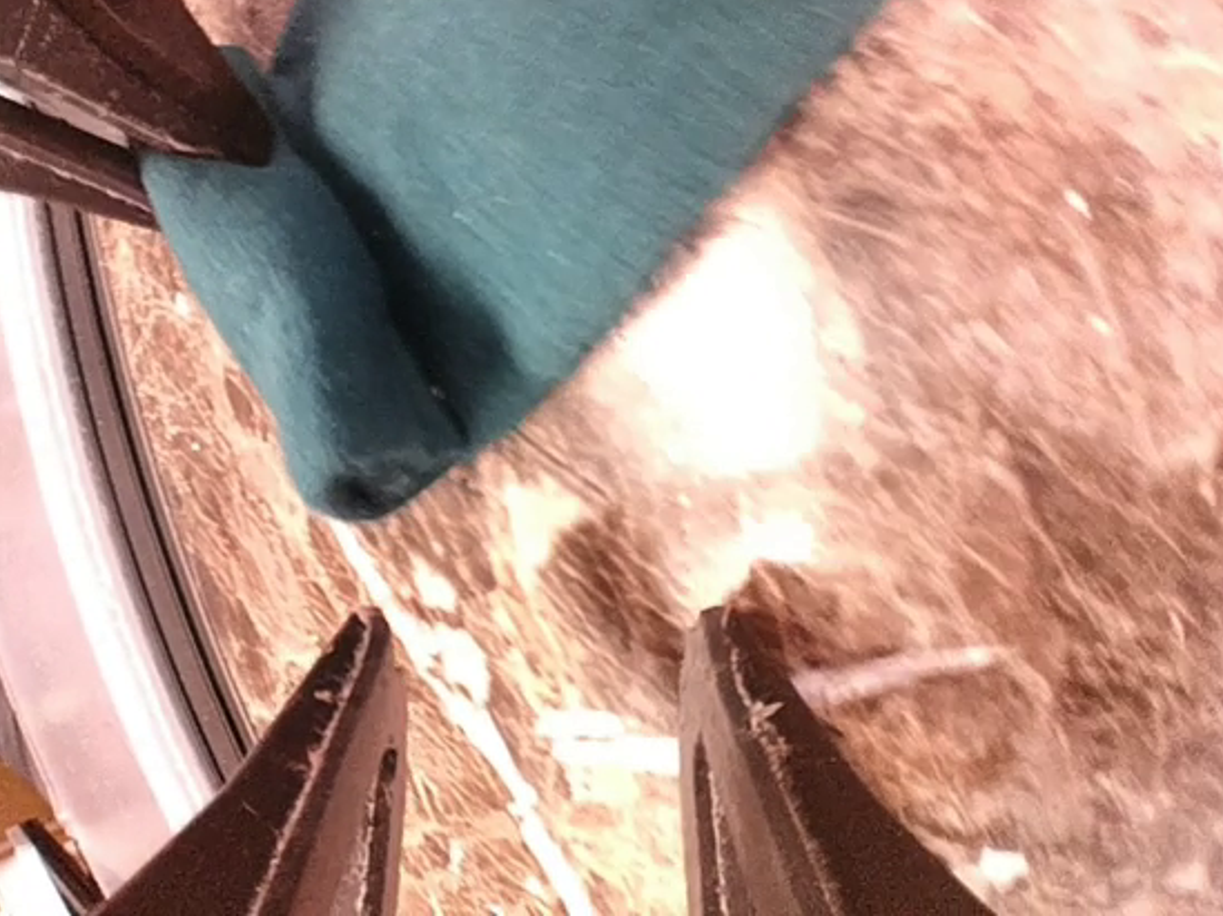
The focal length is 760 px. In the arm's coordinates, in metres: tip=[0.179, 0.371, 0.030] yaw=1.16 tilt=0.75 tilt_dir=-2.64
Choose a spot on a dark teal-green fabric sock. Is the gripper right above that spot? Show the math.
Dark teal-green fabric sock: pixel (544, 47)
Where the gripper would land: (643, 590)
Gap right in the image: about -0.012 m
Gap up in the image: about 0.069 m
Image right, in the arm's axes = (cos(yaw), sin(yaw)) = (cos(1.16), sin(1.16)) = (0.399, 0.917)
Image up, in the arm's axes = (-sin(yaw), cos(yaw)) = (-0.917, 0.399)
Move = gap right * image right + gap up * image up = -0.012 * (0.399, 0.917) + 0.069 * (-0.917, 0.399) = (-0.068, 0.017) m
Target = tip + move = (0.179, 0.371) + (-0.068, 0.017) = (0.111, 0.388) m
Length of the move = sqrt((-0.068)^2 + 0.017^2) = 0.070 m
Lined up (within 0.02 m)? 0.070 >= 0.02, so no
